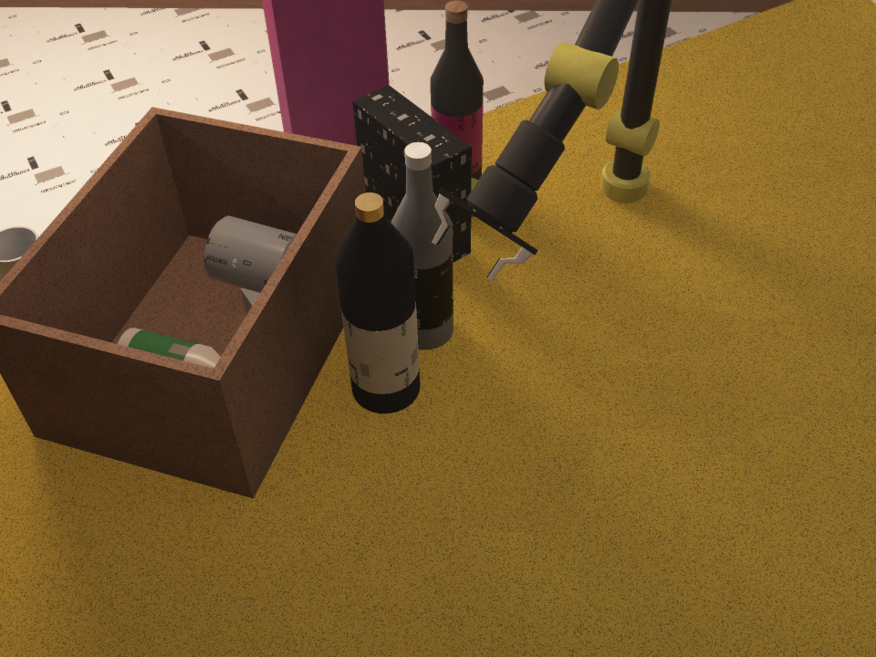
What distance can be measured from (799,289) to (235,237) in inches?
30.36

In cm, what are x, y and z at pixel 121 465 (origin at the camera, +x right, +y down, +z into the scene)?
(-38.4, 16.7, 120.7)

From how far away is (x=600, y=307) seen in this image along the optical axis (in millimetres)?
1368

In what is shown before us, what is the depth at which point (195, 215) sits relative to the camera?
4.730 feet

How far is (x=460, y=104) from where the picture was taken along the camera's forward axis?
4.600ft

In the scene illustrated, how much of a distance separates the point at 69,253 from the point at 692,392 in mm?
790

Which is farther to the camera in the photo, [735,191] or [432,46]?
[432,46]

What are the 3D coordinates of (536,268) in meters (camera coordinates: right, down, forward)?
(0.140, -0.085, 1.421)

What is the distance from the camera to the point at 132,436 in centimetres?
115.5

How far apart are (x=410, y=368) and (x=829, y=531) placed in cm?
51.7

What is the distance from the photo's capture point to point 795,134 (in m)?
1.618

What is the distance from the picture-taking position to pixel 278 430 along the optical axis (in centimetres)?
120.2

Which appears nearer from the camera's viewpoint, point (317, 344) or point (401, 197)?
point (317, 344)

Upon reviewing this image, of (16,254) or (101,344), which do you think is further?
(16,254)

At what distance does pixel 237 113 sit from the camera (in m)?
3.278

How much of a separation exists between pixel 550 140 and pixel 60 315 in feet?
2.066

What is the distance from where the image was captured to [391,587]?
109.2 cm
